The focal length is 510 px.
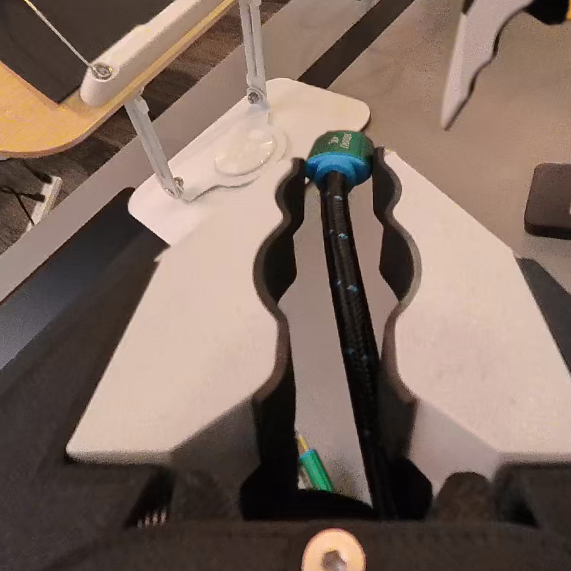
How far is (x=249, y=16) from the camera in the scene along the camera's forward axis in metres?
0.428

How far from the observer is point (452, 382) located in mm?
72

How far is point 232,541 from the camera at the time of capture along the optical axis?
5.6 cm

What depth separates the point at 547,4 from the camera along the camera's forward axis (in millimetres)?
236

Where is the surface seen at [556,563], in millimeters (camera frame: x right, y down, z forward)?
(27, 27, 51)

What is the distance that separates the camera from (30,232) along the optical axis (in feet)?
1.832

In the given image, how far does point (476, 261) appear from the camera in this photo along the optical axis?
0.091 metres

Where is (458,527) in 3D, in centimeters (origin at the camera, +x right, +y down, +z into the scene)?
(1.8, 2.4, 5.5)

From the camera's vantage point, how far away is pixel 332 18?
600 millimetres

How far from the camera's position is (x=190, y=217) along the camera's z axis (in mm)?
475

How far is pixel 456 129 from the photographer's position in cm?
42.0
